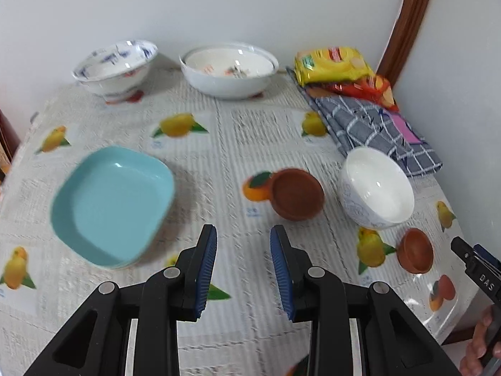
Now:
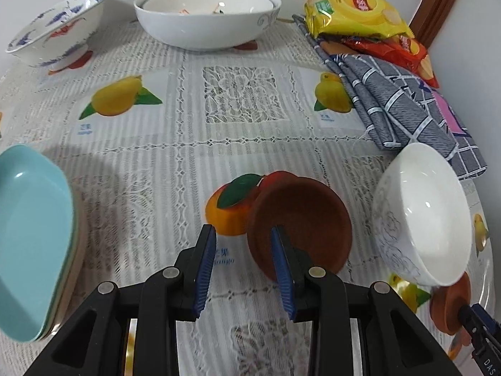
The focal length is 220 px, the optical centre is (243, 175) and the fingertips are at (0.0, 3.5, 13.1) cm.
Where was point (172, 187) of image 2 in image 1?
[222, 178]
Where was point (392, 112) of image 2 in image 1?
[351, 132]
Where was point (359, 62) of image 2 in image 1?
[330, 102]
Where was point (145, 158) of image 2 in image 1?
[203, 163]
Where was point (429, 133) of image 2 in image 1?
[375, 141]
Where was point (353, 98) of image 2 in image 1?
[327, 127]
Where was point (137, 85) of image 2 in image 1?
[191, 120]
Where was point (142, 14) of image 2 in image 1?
[187, 70]
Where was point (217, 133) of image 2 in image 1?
[244, 150]
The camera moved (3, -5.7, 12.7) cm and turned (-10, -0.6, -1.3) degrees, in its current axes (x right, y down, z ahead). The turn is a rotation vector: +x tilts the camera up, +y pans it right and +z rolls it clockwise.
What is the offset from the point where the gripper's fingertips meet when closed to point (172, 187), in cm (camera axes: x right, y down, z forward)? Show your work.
Same point in image 1: (222, 178)
Lens distortion: too large to triangulate
Depth by eye ≈ 16.0 cm
Right of the camera = (x - centre x) × depth / focal length = (172 - 243) × 16.0 / 220 = -5.2 cm
Down from the camera = (y - centre y) × depth / focal length = (187 - 175) × 16.0 / 220 = 0.9 cm
From the fingertips = (right, down, depth) - fingertips = (-5.2, 0.9, 16.0) - (0.0, 3.5, 13.1) = (-5.2, -2.6, 2.9) cm
If I closed now, would that point be between the fingertips? no
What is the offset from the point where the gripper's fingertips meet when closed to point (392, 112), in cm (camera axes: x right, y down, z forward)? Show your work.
Same point in image 1: (351, 132)
Lens distortion: too large to triangulate
Depth by eye ≈ 18.3 cm
Right of the camera ≈ 15.6 cm
Down from the camera ≈ -6.6 cm
From the fingertips = (right, down, depth) - fingertips = (15.6, -6.6, 18.3) - (0.0, 3.5, 13.1) = (15.6, -10.1, 5.2) cm
If I closed now, would that point be between the fingertips? no
